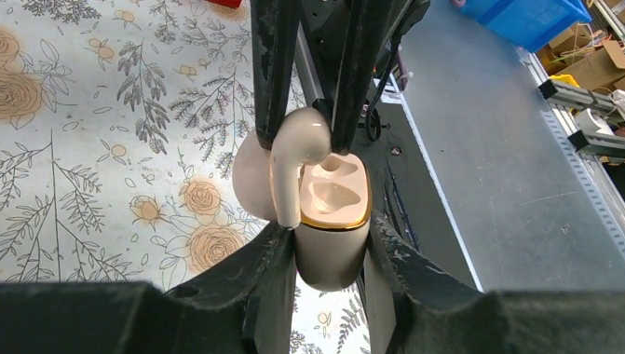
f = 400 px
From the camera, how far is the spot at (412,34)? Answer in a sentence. The camera sees the spot at (412,34) at a depth of 569 mm.
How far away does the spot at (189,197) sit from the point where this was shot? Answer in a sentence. Seen from the camera, the spot at (189,197) lies at a depth of 293 mm.
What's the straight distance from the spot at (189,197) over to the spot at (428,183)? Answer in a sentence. The spot at (428,183) lies at a distance from the spot at (189,197) of about 247 mm.
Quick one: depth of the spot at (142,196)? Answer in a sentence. The picture puts the spot at (142,196) at a depth of 278 mm.
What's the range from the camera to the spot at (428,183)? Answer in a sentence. Seen from the camera, the spot at (428,183) lies at a depth of 420 mm.
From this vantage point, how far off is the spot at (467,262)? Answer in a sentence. The spot at (467,262) has a depth from the camera of 398 mm.
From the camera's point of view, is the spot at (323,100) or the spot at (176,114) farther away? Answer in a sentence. Measured from the camera, the farther of the spot at (176,114) and the spot at (323,100) is the spot at (323,100).
